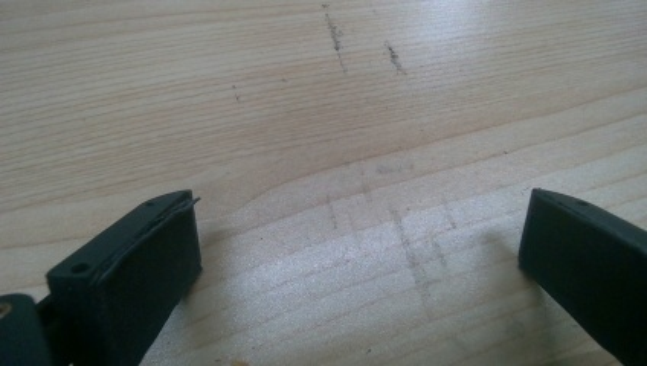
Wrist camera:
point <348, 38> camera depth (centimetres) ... 13.9
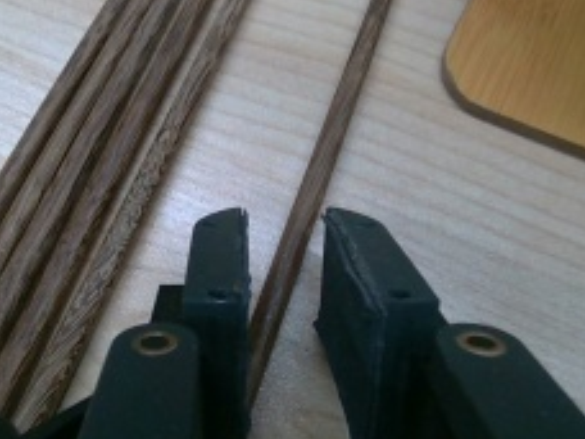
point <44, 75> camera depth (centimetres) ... 13.4
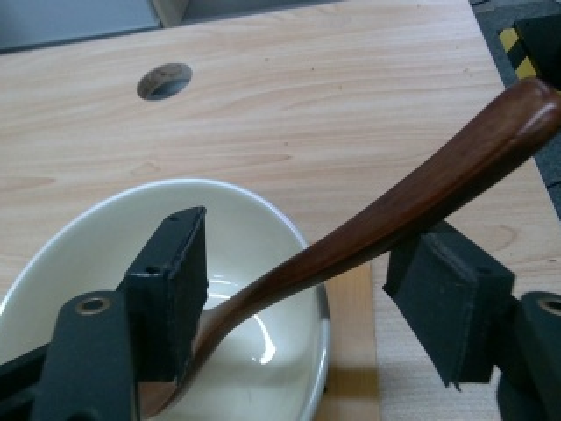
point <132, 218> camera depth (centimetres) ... 16.3
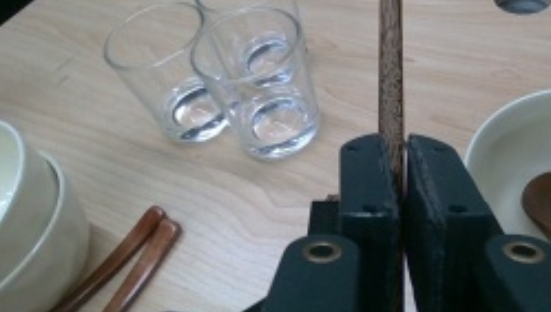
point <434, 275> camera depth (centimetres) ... 7.5
